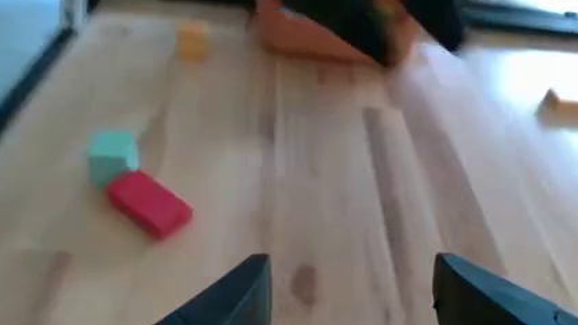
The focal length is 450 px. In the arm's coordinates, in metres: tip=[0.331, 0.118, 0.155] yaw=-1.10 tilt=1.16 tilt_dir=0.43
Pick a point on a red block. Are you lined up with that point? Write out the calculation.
Red block: pixel (156, 208)
Where the gripper would land, going straight down: below the picture
Gap right in the picture ≈ -0.112 m
Gap up in the picture ≈ 0.156 m
Picture right, in the arm's axes = (cos(yaw), sin(yaw)) = (cos(-1.10), sin(-1.10)) = (0.454, -0.891)
Picture up, in the arm's axes = (-sin(yaw), cos(yaw)) = (0.891, 0.454)
Move = gap right × picture right + gap up × picture up = -0.112 × (0.454, -0.891) + 0.156 × (0.891, 0.454) = (0.088, 0.171) m
Goal = tip + move = (0.331, 0.118) + (0.088, 0.171) = (0.419, 0.289) m
Length of the move = √(0.088² + 0.171²) = 0.192 m
Lined up (within 0.02 m)? 0.192 ≥ 0.02, so no
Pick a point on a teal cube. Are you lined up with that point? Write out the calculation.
Teal cube: pixel (112, 146)
Where the gripper would land, going straight down: below the picture
Gap right in the picture ≈ -0.152 m
Gap up in the picture ≈ 0.197 m
Picture right, in the arm's axes = (cos(yaw), sin(yaw)) = (cos(-1.10), sin(-1.10)) = (0.454, -0.891)
Picture up, in the arm's axes = (-sin(yaw), cos(yaw)) = (0.891, 0.454)
Move = gap right × picture right + gap up × picture up = -0.152 × (0.454, -0.891) + 0.197 × (0.891, 0.454) = (0.107, 0.225) m
Goal = tip + move = (0.331, 0.118) + (0.107, 0.225) = (0.438, 0.343) m
Length of the move = √(0.107² + 0.225²) = 0.249 m
Lined up (within 0.02 m)? 0.249 ≥ 0.02, so no
